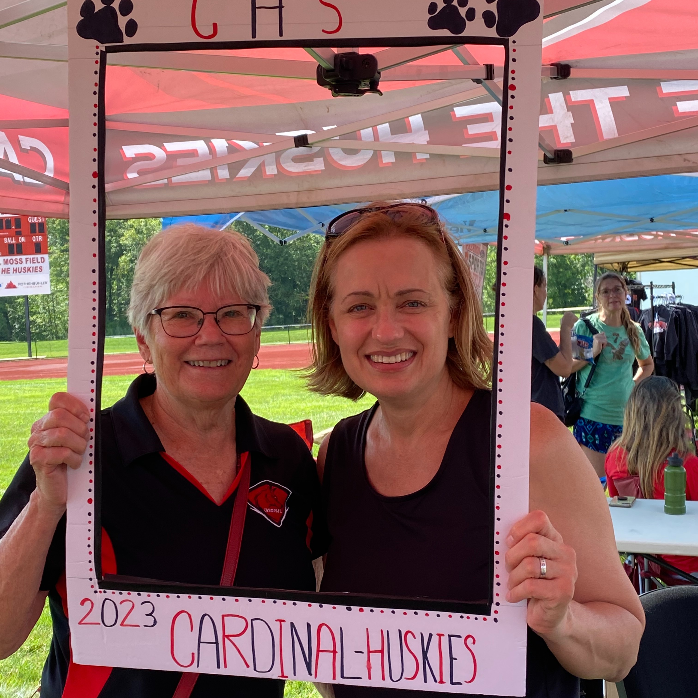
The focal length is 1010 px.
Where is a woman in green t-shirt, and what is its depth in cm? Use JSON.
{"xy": [609, 369], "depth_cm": 464.4}
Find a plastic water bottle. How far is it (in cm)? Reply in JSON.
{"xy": [675, 486], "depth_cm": 313.3}
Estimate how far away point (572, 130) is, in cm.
303.9
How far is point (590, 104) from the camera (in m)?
2.95
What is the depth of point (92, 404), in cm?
170.6
